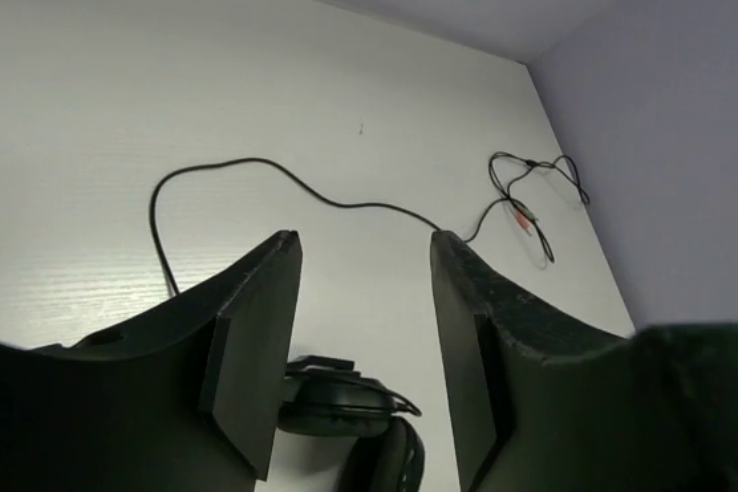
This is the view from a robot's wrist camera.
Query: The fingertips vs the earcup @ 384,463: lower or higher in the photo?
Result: In the photo, the fingertips appear higher than the earcup @ 384,463.
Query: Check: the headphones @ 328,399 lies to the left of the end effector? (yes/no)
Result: Yes.
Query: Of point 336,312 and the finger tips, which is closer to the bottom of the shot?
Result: Point 336,312 is nearer the bottom of the shot than the finger tips.
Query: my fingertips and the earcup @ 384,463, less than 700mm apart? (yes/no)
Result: Yes.
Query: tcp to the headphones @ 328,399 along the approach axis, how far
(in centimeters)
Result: 3.0cm from the fingertips.
